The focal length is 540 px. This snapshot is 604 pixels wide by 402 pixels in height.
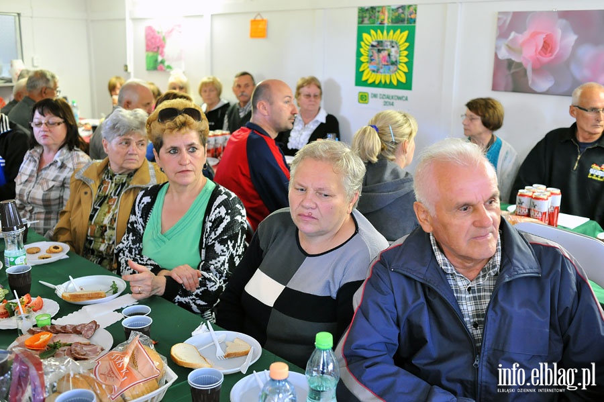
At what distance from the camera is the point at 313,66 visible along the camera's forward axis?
20.1 ft

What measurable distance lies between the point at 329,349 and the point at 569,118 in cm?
370

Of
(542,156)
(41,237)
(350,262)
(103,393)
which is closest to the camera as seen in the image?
(103,393)

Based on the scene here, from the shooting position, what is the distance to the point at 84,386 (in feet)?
4.34

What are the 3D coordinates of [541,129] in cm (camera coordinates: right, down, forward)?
(198, -59, 441)

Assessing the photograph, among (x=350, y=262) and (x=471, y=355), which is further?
(x=350, y=262)

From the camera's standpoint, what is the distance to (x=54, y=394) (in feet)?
4.27

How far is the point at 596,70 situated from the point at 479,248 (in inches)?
125

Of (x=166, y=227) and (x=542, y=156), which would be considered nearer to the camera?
(x=166, y=227)

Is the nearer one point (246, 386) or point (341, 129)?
point (246, 386)

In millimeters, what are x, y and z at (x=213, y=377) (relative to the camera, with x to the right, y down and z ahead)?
(-226, 451, 1371)

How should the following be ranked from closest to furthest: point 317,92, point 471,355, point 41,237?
point 471,355
point 41,237
point 317,92

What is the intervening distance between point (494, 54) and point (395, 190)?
7.90 ft

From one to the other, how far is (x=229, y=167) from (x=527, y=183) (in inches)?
90.9

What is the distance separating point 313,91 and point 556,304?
179 inches

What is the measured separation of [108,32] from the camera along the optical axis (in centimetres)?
894

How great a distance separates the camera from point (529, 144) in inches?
177

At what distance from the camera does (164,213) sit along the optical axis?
2.56m

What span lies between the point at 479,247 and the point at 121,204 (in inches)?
79.8

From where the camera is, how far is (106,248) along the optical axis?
9.70 feet

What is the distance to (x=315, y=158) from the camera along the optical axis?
195cm

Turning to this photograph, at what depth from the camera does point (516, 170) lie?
14.4ft

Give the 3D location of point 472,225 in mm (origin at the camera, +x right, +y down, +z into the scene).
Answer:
(512, 72, 1606)
